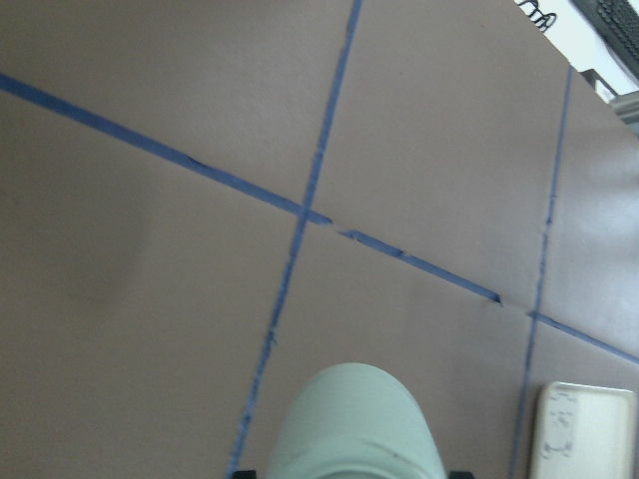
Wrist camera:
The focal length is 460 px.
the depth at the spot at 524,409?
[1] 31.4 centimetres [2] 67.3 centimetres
2
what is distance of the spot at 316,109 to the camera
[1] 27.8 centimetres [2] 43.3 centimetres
2
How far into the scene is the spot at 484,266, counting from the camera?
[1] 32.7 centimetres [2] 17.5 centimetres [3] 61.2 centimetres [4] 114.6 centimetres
3
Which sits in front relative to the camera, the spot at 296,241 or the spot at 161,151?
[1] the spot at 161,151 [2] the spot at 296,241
1
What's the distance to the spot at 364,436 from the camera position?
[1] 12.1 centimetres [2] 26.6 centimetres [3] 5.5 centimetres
1
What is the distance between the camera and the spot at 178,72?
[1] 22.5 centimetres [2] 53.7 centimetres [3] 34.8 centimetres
3
